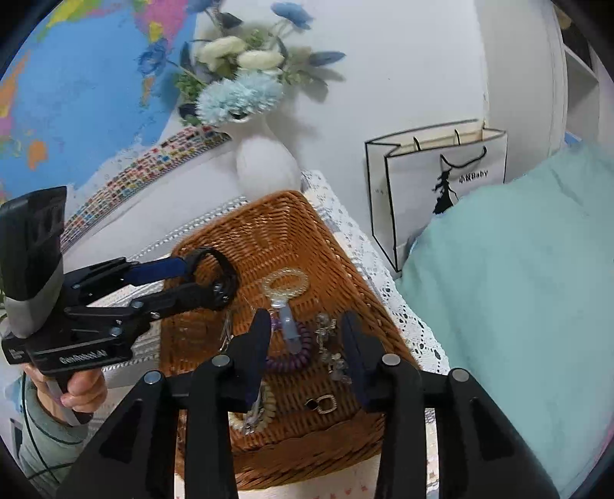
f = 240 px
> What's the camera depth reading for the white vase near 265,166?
30.4 centimeters.
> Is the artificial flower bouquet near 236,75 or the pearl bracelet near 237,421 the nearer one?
The pearl bracelet.
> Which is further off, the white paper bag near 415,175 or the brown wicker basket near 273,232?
The white paper bag.
